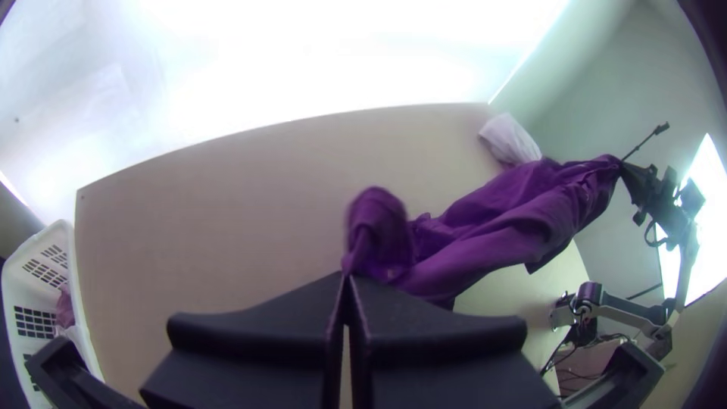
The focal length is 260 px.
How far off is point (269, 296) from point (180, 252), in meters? 0.159
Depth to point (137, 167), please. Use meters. 0.387
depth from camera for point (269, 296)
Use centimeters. 35.9
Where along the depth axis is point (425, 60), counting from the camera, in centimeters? 71.5
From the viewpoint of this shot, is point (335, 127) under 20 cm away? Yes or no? no
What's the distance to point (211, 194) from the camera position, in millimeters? 406
